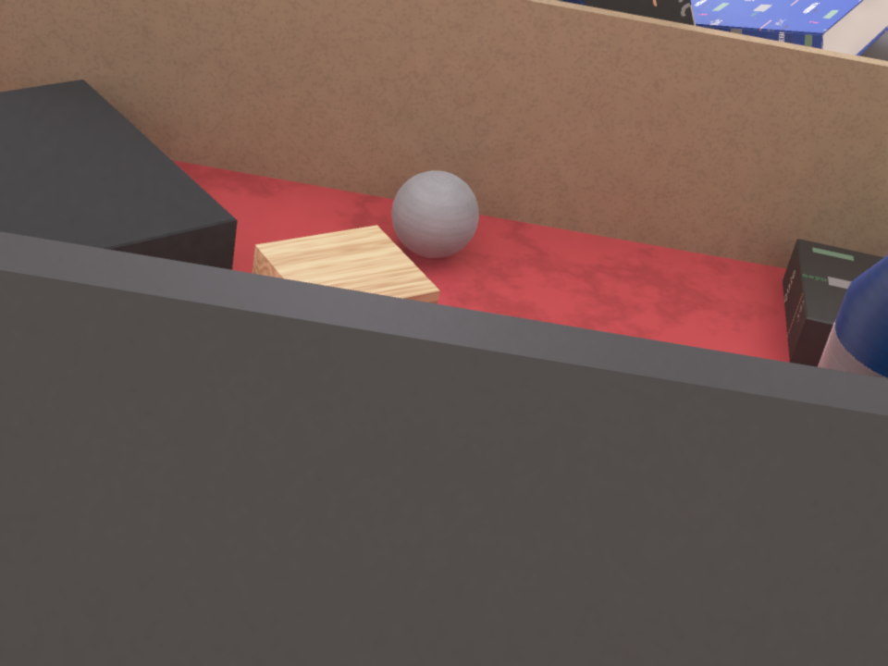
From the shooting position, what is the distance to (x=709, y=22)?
84.8 cm

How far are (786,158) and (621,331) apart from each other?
0.132m

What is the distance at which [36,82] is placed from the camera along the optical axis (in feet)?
2.500

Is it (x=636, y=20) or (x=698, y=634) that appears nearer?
(x=698, y=634)

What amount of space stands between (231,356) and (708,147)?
0.388 metres

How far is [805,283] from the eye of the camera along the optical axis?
73.1cm

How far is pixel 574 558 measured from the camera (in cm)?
47.8

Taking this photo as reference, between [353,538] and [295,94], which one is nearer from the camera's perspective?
[353,538]

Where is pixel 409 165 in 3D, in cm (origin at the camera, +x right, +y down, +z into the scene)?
(-1.8, -8.7, 77.6)

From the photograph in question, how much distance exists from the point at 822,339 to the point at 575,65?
17.9 centimetres

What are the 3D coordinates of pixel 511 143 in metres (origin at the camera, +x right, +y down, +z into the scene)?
(0.035, -0.096, 0.765)

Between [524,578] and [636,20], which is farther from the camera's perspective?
[636,20]

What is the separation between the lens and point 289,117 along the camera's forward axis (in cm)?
76.5

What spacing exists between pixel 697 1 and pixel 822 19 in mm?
85

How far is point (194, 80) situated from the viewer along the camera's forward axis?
0.756m

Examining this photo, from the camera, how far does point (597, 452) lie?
1.491 ft

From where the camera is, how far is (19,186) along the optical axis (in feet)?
2.163
